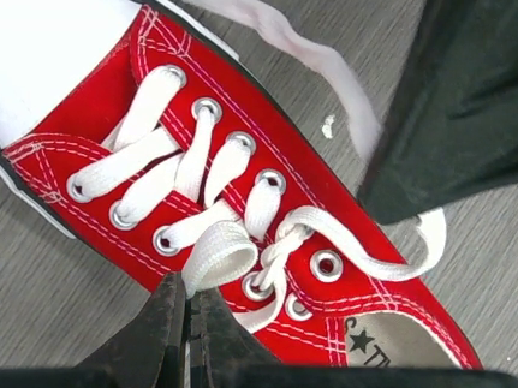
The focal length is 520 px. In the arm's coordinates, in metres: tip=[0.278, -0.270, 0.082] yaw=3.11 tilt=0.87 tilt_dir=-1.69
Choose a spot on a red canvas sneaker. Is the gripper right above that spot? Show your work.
Red canvas sneaker: pixel (140, 139)
Spot straight below the gripper: (169, 265)
Gap right in the picture ≈ -0.012 m
Gap up in the picture ≈ 0.045 m
Picture right, in the arm's axes = (cos(yaw), sin(yaw)) = (cos(3.11), sin(3.11)) = (-1.000, 0.032)
Picture up, in the arm's axes = (-sin(yaw), cos(yaw)) = (-0.032, -1.000)
Move = gap right × picture right + gap up × picture up = -0.012 × (-1.000, 0.032) + 0.045 × (-0.032, -1.000) = (0.011, -0.045) m
Target = tip + move = (0.278, -0.270) + (0.011, -0.045) = (0.289, -0.315) m
Distance to move = √(0.011² + (-0.045)²) = 0.046 m
Lined up (within 0.02 m)? 0.046 ≥ 0.02, so no
